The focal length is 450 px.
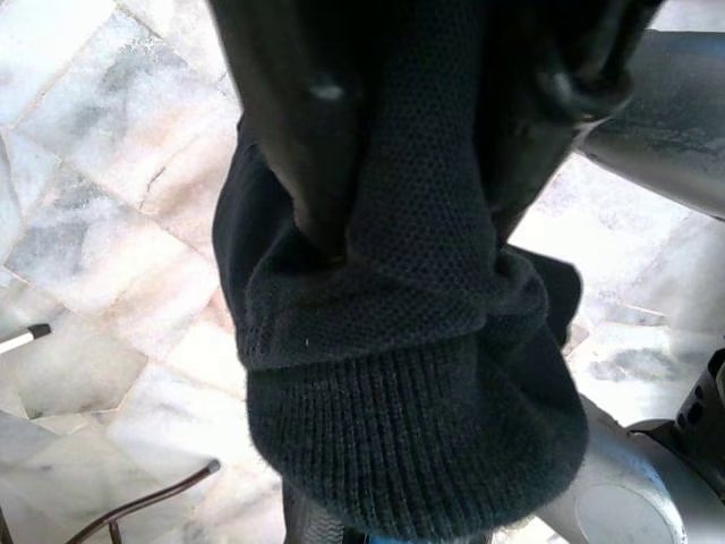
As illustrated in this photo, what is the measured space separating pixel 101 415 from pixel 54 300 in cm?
27.7

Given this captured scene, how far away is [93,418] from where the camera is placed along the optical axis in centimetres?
98.4

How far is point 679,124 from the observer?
23.4cm

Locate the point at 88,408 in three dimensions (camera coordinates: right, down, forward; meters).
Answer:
(-0.592, 0.278, 0.973)

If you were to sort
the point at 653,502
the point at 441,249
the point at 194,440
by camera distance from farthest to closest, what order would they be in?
the point at 194,440 → the point at 653,502 → the point at 441,249

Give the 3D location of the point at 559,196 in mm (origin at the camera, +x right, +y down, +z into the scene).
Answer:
(371, -158, 868)

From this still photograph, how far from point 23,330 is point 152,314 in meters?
0.247

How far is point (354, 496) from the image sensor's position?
0.207 ft

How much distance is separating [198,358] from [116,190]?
36.5cm

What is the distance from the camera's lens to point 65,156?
2.564 ft

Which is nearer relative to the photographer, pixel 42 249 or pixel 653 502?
pixel 653 502

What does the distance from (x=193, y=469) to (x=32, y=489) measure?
370 millimetres

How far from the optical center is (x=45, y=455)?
1014 mm

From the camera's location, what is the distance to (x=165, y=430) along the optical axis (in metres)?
1.011

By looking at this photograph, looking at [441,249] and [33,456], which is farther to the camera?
[33,456]

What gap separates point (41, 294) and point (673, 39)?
3.334 feet

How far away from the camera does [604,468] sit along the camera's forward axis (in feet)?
0.880

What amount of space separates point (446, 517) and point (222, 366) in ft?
3.160

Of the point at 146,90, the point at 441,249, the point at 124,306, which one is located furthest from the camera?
the point at 124,306

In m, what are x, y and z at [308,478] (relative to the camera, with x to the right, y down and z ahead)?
(-0.008, 0.029, 0.067)

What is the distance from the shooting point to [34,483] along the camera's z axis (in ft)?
3.421

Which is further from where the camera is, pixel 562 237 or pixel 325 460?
pixel 562 237

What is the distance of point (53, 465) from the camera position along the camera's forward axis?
1026 mm
